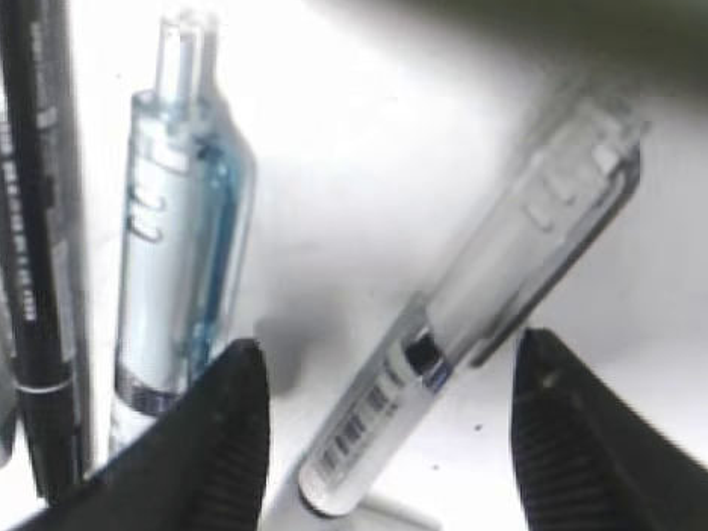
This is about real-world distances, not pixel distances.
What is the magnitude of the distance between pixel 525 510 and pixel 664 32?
7.2 centimetres

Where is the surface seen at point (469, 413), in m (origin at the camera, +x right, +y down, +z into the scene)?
(0.020, 0.025, 0.126)

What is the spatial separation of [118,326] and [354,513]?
0.055 metres

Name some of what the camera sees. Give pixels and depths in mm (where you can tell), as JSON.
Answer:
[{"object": "clear grey pen", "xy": [474, 297]}, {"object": "black pen", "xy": [12, 161], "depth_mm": 101}, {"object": "blue pen", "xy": [173, 238], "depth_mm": 106}]

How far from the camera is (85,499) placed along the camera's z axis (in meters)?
0.077

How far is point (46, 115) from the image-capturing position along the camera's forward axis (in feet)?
0.333

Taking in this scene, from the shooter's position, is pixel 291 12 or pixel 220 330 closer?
pixel 291 12

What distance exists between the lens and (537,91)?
9.8cm

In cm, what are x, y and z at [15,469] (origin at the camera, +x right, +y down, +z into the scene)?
(-5.9, 3.6, 13.6)

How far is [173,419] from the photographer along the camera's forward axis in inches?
3.67

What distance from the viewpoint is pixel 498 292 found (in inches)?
4.50

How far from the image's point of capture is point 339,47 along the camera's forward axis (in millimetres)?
97

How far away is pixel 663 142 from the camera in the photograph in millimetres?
101

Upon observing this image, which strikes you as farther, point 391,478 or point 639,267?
point 391,478

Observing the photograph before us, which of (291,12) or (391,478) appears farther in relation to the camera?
(391,478)

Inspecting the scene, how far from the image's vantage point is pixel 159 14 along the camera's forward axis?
9.6 centimetres

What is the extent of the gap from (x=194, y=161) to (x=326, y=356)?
0.039m
